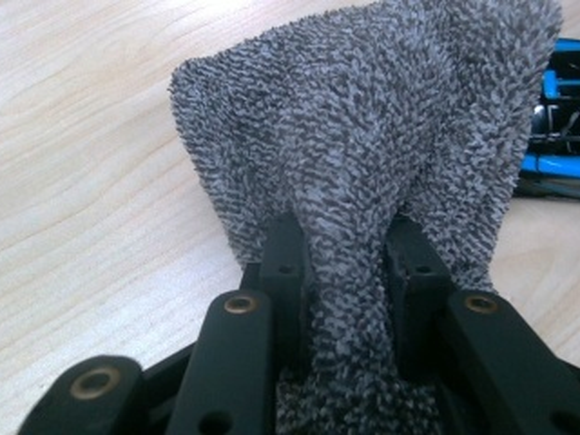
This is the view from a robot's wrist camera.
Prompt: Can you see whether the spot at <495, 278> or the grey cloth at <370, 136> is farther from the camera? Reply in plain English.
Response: Of the spot at <495, 278> and the grey cloth at <370, 136>, the one sitting further away is the spot at <495, 278>.

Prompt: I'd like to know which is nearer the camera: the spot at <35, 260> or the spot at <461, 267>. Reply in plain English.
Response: In the depth comparison of the spot at <35, 260> and the spot at <461, 267>, the closer one is the spot at <461, 267>.

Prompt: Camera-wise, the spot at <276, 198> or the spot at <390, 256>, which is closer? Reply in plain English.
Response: Depth-wise, of the spot at <276, 198> and the spot at <390, 256>, the nearer is the spot at <390, 256>.

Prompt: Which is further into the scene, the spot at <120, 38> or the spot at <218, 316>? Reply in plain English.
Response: Of the two, the spot at <120, 38> and the spot at <218, 316>, the farther is the spot at <120, 38>.

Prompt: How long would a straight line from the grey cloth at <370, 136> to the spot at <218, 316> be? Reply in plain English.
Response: The direct distance between the grey cloth at <370, 136> and the spot at <218, 316> works out to 0.050 m.

